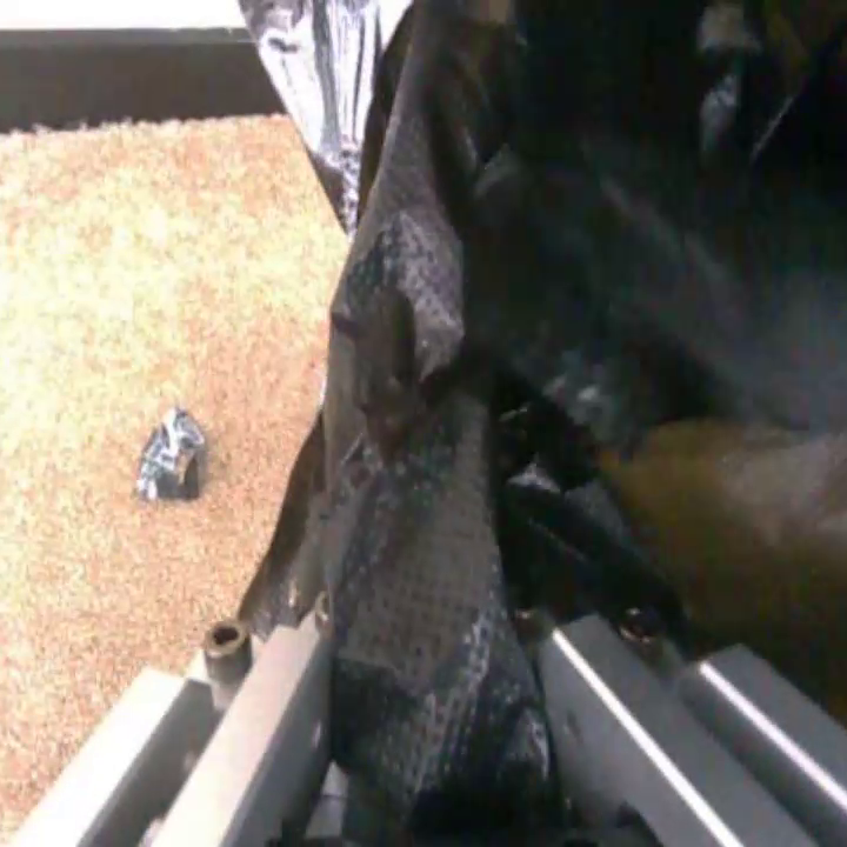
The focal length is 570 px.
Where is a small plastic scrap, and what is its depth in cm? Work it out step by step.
Position in the image: (173, 454)
Edge pixels: (144, 450), (205, 461)
Apparent size = sqrt((205 - 144)^2 + (461 - 450)^2) = 62 px
Actual size: about 3.5 cm
Distance from the camera = focal length * actual size / apparent size = 570 * 3.5 / 62 = 32.2 cm
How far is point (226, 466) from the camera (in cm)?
34.1
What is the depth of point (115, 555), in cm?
31.7
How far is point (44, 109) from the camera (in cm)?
37.5
